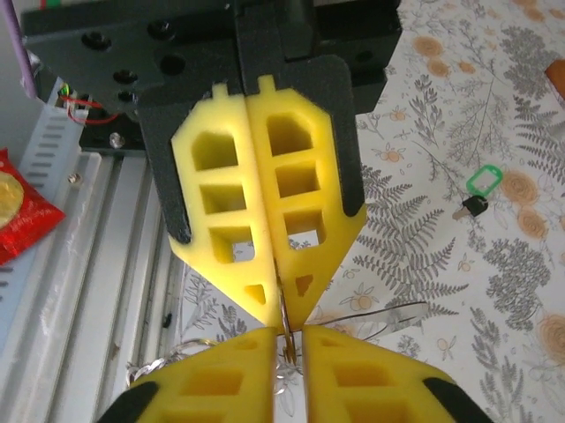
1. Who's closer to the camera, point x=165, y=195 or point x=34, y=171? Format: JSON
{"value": "point x=165, y=195"}
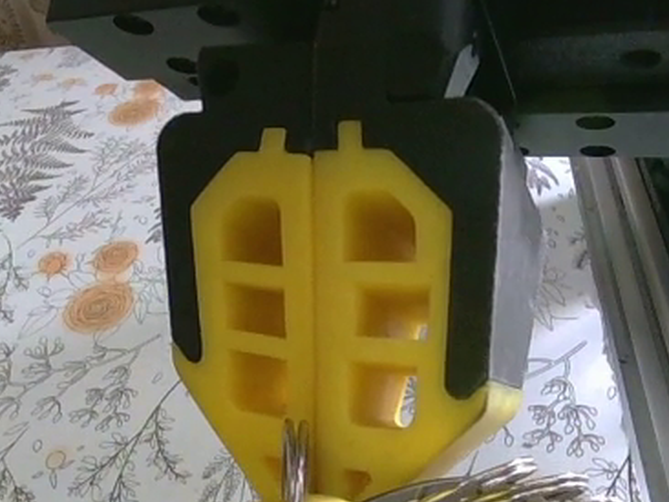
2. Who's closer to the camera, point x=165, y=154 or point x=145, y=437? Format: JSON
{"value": "point x=165, y=154"}
